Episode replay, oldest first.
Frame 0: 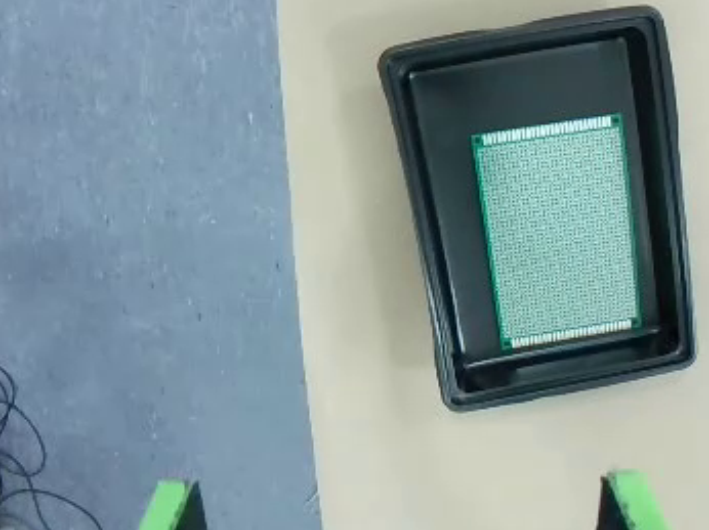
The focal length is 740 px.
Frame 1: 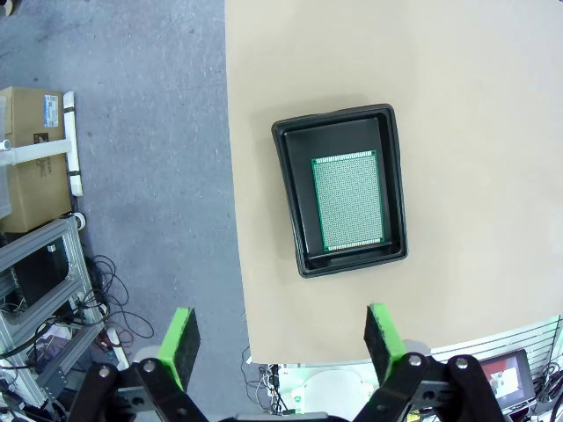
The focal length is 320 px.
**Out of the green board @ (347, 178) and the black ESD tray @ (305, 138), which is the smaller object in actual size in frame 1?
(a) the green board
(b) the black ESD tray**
(a) the green board

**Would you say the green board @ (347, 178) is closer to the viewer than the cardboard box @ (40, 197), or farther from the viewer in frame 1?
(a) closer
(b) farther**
(a) closer

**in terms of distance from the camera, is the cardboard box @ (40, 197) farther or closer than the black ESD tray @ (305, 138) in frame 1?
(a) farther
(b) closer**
(a) farther

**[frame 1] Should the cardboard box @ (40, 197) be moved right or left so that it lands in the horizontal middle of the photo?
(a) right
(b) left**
(a) right

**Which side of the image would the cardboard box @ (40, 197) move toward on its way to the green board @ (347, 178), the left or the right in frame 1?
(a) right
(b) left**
(a) right

